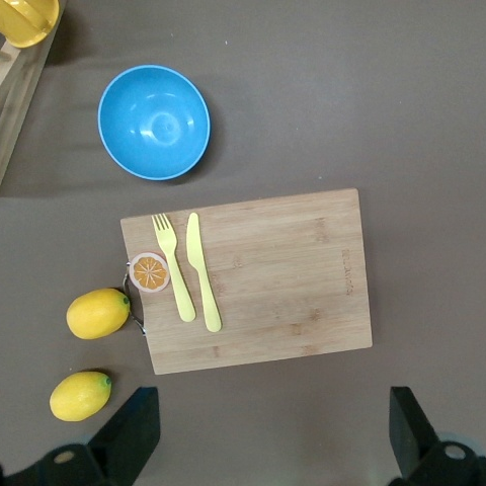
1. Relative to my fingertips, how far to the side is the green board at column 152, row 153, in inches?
I don't see any green board in this image.
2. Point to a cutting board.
column 266, row 273
